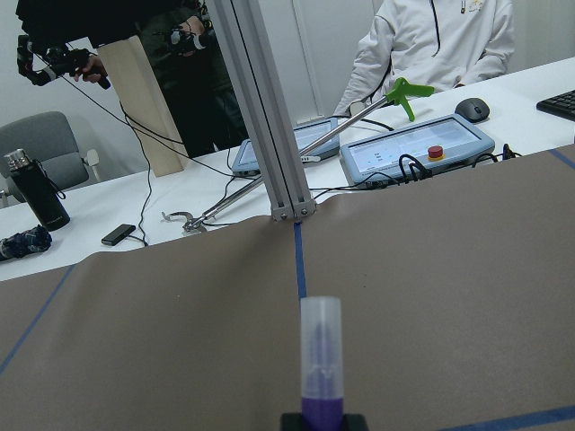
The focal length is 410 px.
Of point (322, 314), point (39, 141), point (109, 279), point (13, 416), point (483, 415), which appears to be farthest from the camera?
point (39, 141)

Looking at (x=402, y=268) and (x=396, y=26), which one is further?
(x=396, y=26)

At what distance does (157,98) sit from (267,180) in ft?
2.424

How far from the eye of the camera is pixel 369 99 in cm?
182.8

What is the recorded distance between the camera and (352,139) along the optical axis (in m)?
1.119

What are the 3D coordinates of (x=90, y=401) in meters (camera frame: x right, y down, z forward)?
(-0.212, 0.202, 0.443)

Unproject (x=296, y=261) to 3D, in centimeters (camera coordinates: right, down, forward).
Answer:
(1.2, 6.4, 55.9)

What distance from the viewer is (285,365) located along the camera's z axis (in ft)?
1.369

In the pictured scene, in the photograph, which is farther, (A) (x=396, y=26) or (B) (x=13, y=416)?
(A) (x=396, y=26)

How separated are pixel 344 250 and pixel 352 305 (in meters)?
0.105

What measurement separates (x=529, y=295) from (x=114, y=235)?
0.881m

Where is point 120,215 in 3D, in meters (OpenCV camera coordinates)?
(-0.449, 0.003, 1.115)

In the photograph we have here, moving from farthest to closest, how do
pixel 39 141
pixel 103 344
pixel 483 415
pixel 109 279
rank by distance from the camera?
pixel 39 141 → pixel 109 279 → pixel 103 344 → pixel 483 415

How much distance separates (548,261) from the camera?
44.3 centimetres

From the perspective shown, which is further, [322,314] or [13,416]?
[13,416]

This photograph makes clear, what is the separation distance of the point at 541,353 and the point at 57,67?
52.43 inches

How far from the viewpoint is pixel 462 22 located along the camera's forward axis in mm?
1598

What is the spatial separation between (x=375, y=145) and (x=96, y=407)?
0.798 metres

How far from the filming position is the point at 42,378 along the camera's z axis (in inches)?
19.45

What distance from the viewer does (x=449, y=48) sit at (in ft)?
5.186

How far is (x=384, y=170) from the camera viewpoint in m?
0.877

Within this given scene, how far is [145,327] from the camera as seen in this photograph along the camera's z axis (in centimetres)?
52.5

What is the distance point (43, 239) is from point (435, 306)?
38.78 inches
